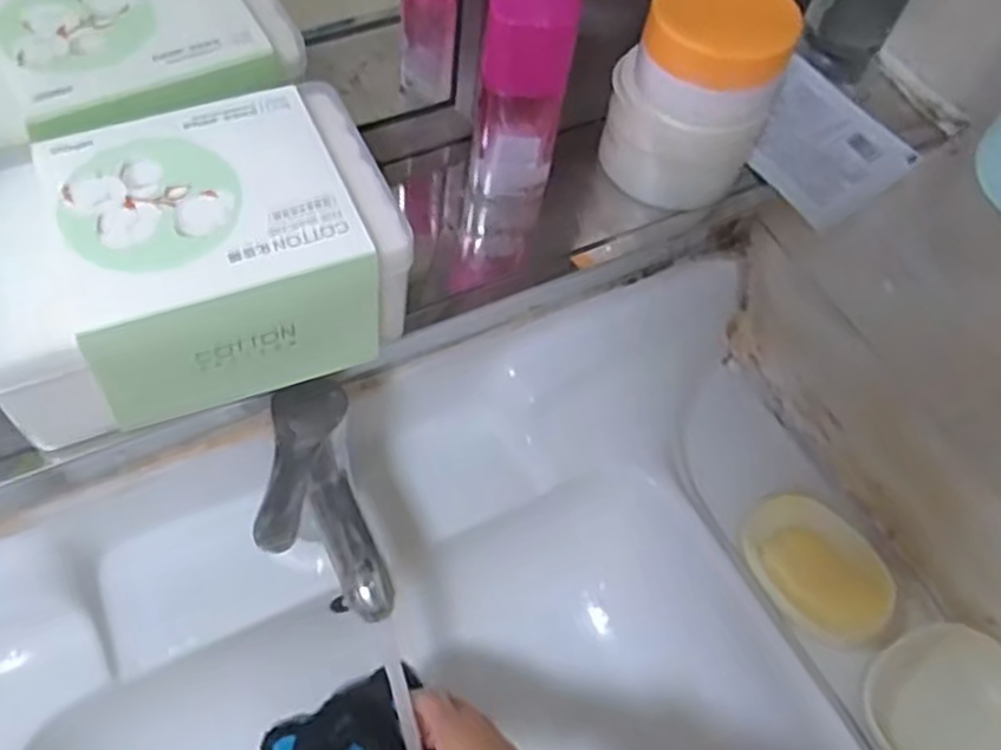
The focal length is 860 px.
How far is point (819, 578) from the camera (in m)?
0.650
